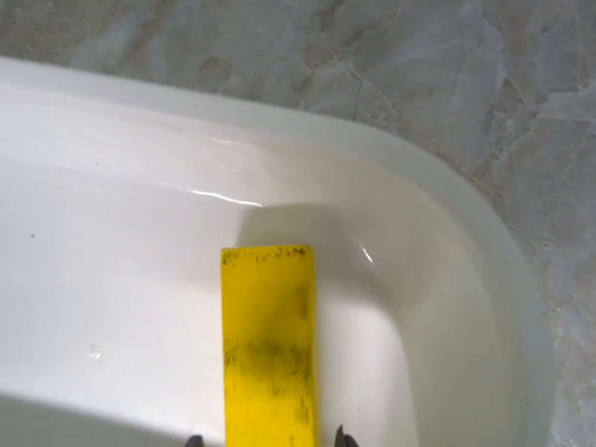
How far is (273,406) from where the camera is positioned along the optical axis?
0.105 m

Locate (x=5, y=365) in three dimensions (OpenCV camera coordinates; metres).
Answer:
(-0.118, 0.053, 0.129)

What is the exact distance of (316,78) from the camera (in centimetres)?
13.3

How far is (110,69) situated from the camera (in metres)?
0.128

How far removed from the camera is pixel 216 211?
12.8cm

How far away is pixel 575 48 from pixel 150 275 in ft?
0.549

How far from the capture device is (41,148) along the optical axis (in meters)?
0.123

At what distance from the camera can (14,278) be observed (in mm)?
127

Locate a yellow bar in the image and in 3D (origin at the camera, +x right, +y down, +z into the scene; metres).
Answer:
(270, 357), at (-0.008, 0.038, 0.105)

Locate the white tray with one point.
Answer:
(130, 98)

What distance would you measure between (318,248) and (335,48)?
66mm

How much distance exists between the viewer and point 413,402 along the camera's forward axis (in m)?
0.137

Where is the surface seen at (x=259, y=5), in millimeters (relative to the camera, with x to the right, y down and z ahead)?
(-14, -72, 132)

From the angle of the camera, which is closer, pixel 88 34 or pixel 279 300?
pixel 279 300

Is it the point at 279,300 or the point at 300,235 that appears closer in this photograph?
the point at 279,300

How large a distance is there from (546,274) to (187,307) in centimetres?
13.3

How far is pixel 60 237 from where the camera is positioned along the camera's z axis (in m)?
0.127

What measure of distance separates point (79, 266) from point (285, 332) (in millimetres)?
84

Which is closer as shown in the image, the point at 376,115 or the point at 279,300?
the point at 279,300
